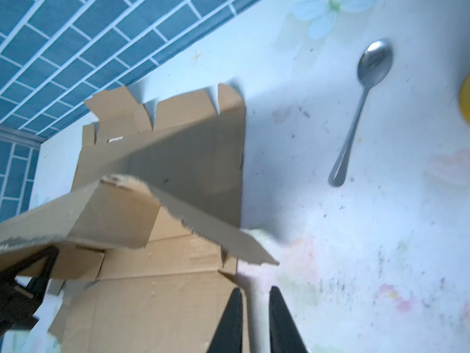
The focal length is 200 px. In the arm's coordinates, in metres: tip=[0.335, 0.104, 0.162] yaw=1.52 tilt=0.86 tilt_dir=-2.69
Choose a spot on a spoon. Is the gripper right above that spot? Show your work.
Spoon: pixel (374, 65)
Where the gripper would land: (319, 263)
Offset right in the image ≈ 0.083 m
Offset up in the image ≈ 0.208 m
Image right, in the arm's axes = (cos(yaw), sin(yaw)) = (cos(1.52), sin(1.52)) = (0.051, 0.999)
Image up, in the arm's axes = (-sin(yaw), cos(yaw)) = (-0.999, 0.051)
Move = offset right * image right + offset up * image up = 0.083 * (0.051, 0.999) + 0.208 * (-0.999, 0.051) = (-0.204, 0.094) m
Goal = tip + move = (0.335, 0.104) + (-0.204, 0.094) = (0.131, 0.198) m
Distance to move = sqrt((-0.204)^2 + 0.094^2) = 0.225 m
Lined up (within 0.02 m)? 0.225 >= 0.02, so no
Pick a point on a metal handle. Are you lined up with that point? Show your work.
Metal handle: pixel (338, 173)
Where the gripper would land: (319, 263)
Offset right in the image ≈ 0.030 m
Offset up in the image ≈ 0.095 m
Image right, in the arm's axes = (cos(yaw), sin(yaw)) = (cos(1.52), sin(1.52)) = (0.051, 0.999)
Image up, in the arm's axes = (-sin(yaw), cos(yaw)) = (-0.999, 0.051)
Move = offset right * image right + offset up * image up = 0.030 * (0.051, 0.999) + 0.095 * (-0.999, 0.051) = (-0.093, 0.035) m
Goal = tip + move = (0.335, 0.104) + (-0.093, 0.035) = (0.242, 0.139) m
Distance to move = sqrt((-0.093)^2 + 0.035^2) = 0.099 m
Lined up (within 0.02 m)? 0.099 >= 0.02, so no
